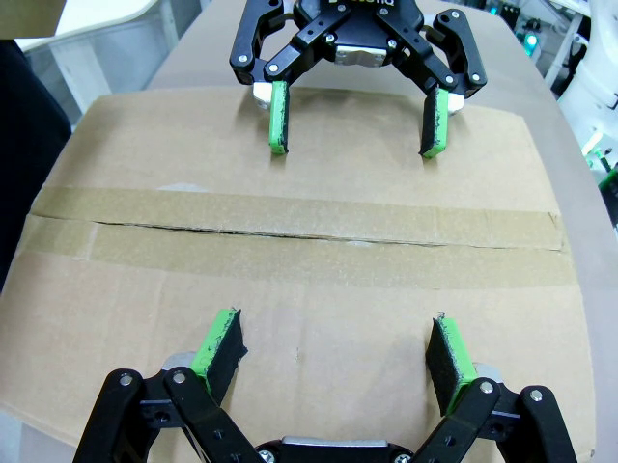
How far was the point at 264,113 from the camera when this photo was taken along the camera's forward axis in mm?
234

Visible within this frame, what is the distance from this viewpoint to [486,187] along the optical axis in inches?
8.23

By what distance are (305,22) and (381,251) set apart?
0.500ft

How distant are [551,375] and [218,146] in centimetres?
24.1

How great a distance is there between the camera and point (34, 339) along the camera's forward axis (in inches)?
5.64

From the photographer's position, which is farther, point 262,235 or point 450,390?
point 262,235

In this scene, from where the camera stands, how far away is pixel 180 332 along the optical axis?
6.04 inches

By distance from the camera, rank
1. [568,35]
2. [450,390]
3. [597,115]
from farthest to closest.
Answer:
[568,35] > [597,115] > [450,390]

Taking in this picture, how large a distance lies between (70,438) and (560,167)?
49.6 centimetres

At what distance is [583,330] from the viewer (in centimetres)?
15.7

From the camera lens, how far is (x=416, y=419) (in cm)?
14.0

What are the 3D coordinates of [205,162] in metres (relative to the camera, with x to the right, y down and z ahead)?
(-0.065, -0.046, 0.209)

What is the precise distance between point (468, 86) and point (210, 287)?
20.2 cm

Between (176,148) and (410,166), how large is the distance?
151 millimetres

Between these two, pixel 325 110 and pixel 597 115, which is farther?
pixel 597 115

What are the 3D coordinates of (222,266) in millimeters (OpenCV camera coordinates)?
(-43, 15, 172)

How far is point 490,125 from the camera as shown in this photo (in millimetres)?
242

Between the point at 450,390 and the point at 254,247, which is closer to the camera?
the point at 450,390

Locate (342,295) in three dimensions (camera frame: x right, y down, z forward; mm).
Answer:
(16, 28, 166)

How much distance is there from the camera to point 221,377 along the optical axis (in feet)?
0.391

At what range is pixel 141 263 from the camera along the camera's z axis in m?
0.170

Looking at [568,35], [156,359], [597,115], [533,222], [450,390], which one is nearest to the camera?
[450,390]

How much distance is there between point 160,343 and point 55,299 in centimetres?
7.2
